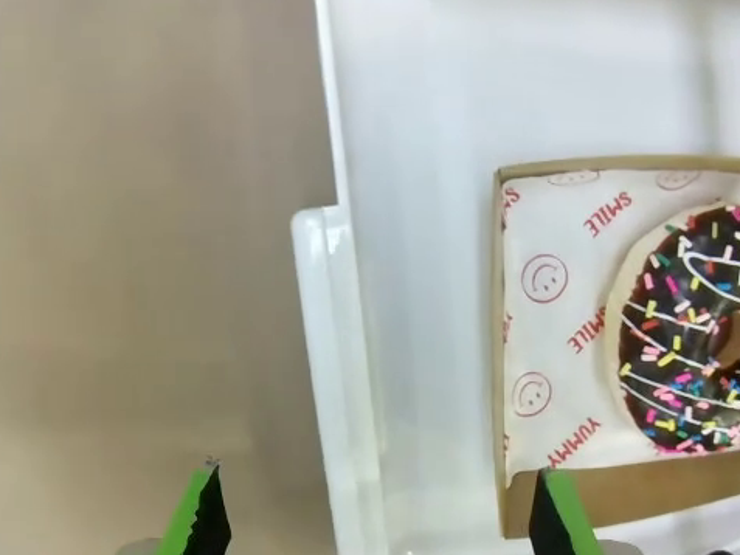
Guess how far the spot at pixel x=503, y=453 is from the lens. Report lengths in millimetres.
about 196 mm
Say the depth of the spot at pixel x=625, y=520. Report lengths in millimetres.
about 191 mm
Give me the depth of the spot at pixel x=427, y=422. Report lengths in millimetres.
about 206 mm
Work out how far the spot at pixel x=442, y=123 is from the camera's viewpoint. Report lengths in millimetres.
about 189 mm
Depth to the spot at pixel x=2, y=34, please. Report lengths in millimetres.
about 189 mm
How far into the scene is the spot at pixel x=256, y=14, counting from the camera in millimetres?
about 190 mm
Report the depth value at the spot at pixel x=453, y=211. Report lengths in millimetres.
about 193 mm
